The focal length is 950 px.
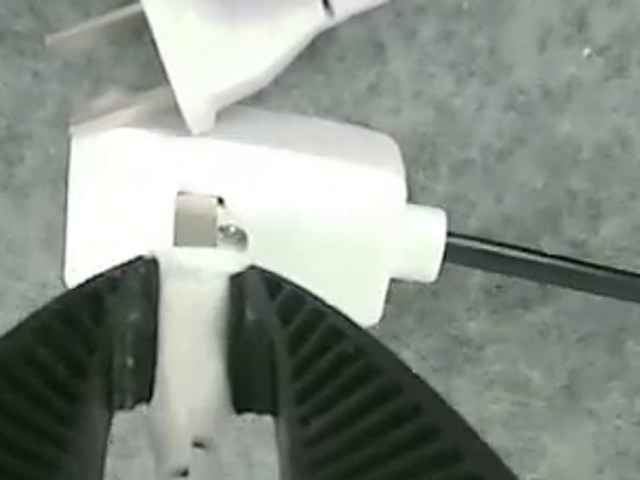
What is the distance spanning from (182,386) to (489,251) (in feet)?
0.182

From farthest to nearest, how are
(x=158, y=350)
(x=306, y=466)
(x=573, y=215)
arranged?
1. (x=573, y=215)
2. (x=158, y=350)
3. (x=306, y=466)

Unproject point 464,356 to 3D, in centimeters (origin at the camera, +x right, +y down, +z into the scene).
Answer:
(2.5, 2.0, 16.7)

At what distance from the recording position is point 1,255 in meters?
0.161

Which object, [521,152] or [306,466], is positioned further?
[521,152]

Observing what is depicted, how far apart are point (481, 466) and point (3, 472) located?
0.045 m

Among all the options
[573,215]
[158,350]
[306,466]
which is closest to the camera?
[306,466]

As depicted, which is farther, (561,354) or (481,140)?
(561,354)

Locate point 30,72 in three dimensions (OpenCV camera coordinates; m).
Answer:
(-0.044, -0.025, 0.140)

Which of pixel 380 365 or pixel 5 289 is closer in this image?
pixel 380 365

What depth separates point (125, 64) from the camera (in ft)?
0.451

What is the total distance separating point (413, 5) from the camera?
0.425 ft

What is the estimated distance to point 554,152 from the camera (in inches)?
5.60

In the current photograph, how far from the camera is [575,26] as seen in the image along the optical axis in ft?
0.426

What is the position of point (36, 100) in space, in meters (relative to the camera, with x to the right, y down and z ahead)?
(-0.044, -0.021, 0.142)

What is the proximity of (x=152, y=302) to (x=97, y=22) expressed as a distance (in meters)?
0.041

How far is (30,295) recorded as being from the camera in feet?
0.546

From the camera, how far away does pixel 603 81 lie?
0.442 ft

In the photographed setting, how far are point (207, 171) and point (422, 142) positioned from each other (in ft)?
0.107

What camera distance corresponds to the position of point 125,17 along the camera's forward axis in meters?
0.129

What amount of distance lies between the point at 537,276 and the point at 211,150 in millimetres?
57

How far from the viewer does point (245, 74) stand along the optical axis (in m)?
0.122
